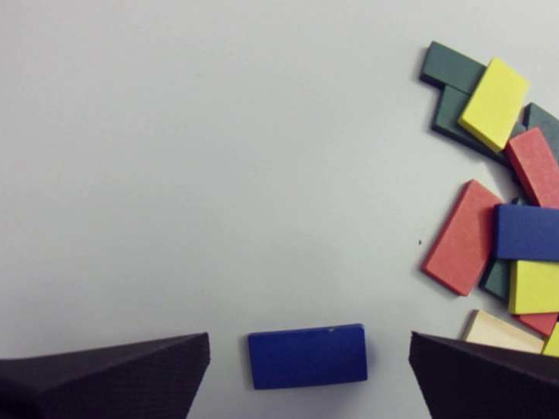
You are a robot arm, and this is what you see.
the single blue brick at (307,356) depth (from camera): 123 mm.
